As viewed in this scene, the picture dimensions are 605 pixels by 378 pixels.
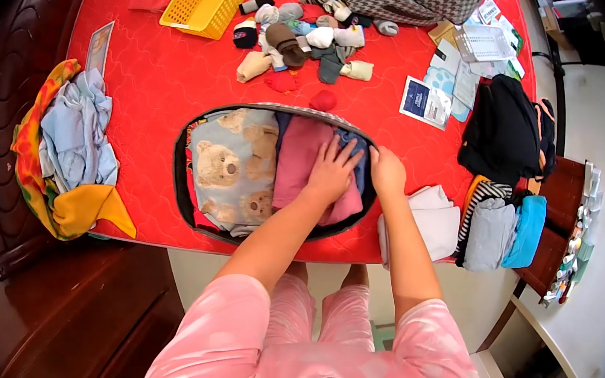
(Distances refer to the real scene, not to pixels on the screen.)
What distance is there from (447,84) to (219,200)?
0.746 m

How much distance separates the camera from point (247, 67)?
21.08 inches

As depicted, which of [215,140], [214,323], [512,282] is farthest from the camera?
[512,282]

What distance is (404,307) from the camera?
339 mm

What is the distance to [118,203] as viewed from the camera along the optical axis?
28.26 inches

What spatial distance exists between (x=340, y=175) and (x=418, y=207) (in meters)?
0.295

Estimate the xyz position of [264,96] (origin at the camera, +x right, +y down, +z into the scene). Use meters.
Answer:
(-0.106, -0.263, 0.612)

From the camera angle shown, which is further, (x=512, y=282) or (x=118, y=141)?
(x=512, y=282)

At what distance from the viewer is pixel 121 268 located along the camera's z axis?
759 millimetres

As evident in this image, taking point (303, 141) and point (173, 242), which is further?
point (173, 242)

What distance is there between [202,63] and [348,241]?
0.723m

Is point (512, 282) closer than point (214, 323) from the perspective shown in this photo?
No

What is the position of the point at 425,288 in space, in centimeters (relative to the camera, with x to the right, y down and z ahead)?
(21.5, 17.0, 33.4)

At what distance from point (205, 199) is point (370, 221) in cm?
48.5

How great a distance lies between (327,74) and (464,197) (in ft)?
1.957

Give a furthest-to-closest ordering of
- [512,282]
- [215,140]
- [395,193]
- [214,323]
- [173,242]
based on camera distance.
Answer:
1. [512,282]
2. [173,242]
3. [215,140]
4. [395,193]
5. [214,323]

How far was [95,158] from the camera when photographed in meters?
0.603

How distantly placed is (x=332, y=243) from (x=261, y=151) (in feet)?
1.214

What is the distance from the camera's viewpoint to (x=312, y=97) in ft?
2.001

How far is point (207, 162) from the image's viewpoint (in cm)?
51.7

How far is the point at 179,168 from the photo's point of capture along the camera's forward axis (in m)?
0.519

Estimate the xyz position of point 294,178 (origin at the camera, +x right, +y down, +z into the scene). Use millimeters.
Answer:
(-18, -26, 554)

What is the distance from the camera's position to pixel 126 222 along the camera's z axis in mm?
735
